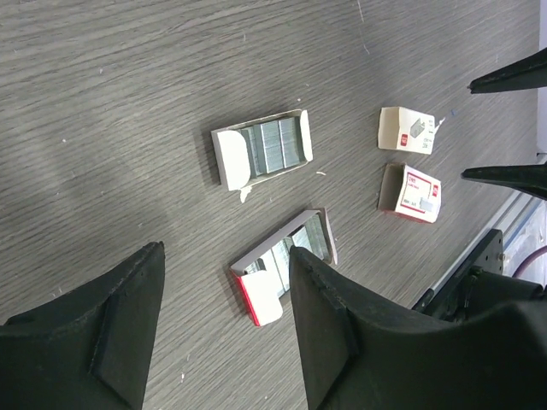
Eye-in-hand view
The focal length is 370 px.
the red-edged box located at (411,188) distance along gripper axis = 4.4 inches
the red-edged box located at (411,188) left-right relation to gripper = Right
